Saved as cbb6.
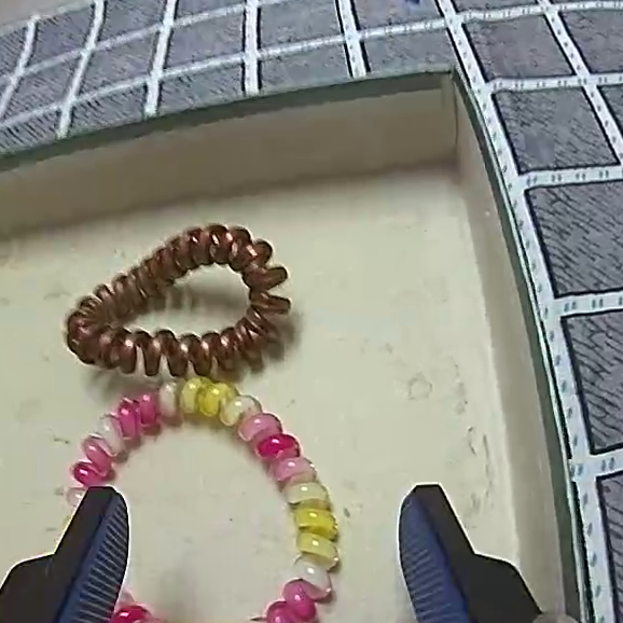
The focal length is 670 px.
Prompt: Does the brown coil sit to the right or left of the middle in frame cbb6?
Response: left

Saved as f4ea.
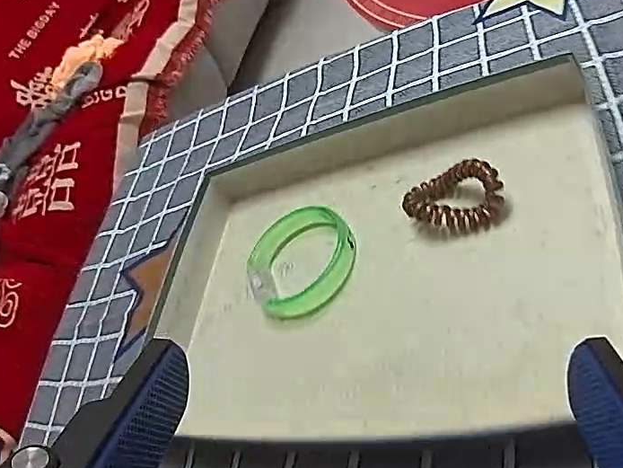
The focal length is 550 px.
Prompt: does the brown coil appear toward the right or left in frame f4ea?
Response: right

